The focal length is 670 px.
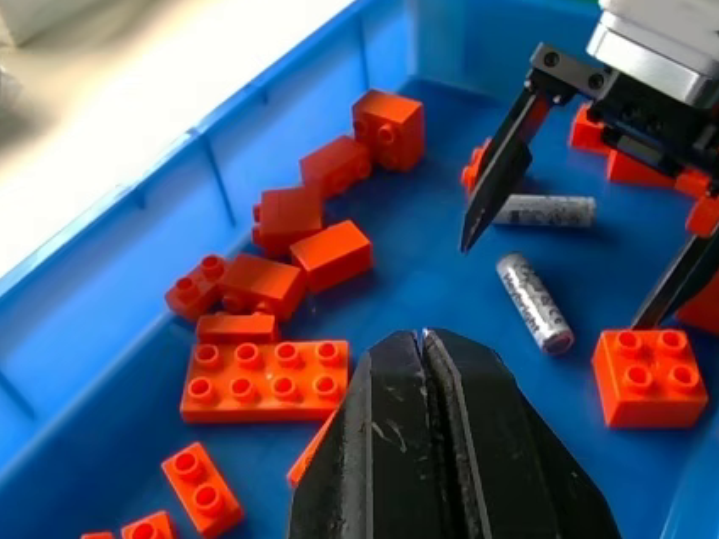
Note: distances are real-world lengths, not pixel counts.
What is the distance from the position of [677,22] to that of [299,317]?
0.161 m

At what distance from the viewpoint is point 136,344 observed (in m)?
0.257

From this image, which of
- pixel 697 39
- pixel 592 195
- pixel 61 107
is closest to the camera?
pixel 697 39

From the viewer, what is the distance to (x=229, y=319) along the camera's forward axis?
24.8cm

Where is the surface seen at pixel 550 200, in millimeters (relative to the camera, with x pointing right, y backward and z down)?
(79, -282, -28)

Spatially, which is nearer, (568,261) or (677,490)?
(677,490)

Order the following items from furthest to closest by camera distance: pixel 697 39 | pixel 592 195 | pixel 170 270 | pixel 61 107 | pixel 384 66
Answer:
1. pixel 61 107
2. pixel 384 66
3. pixel 592 195
4. pixel 170 270
5. pixel 697 39

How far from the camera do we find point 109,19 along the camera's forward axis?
46.3cm

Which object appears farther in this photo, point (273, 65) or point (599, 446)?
point (273, 65)

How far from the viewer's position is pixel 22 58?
433 millimetres

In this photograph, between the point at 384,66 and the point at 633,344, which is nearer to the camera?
the point at 633,344

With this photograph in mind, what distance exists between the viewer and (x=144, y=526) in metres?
0.196

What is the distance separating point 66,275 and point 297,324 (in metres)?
0.085

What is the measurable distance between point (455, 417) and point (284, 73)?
24.6 centimetres

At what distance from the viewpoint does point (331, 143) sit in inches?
12.43

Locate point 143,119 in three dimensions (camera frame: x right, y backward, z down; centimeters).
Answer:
(-12.1, -37.7, -8.3)

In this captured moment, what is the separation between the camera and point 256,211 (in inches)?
11.48

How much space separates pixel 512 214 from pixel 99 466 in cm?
18.7

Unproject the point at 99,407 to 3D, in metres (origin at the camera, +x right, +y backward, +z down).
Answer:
(-0.094, -0.240, 0.050)

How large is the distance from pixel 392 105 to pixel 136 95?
174 millimetres

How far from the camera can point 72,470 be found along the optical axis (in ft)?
0.732

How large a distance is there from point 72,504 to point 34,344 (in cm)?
5.4

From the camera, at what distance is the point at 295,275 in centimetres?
25.9
